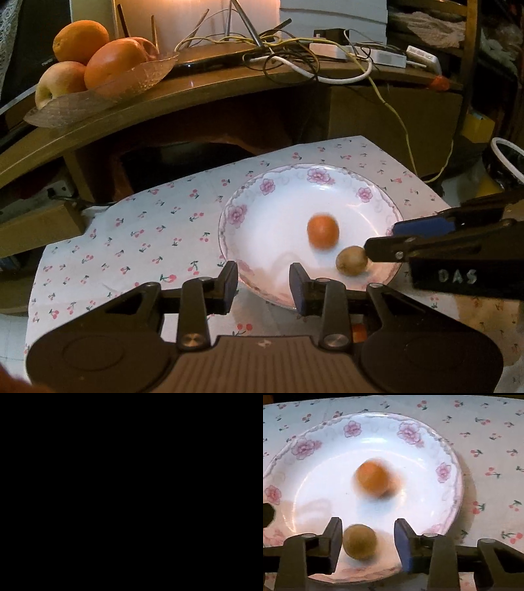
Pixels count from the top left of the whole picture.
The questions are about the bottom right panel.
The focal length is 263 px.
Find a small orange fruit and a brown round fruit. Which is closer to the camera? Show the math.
Small orange fruit: at (374, 478), depth ≈ 22.5 cm
Brown round fruit: at (360, 542), depth ≈ 18.4 cm
Compare the depths: 18.4 < 22.5
Answer: brown round fruit
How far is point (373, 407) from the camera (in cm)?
34.5
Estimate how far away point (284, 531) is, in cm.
21.4
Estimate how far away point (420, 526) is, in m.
0.202
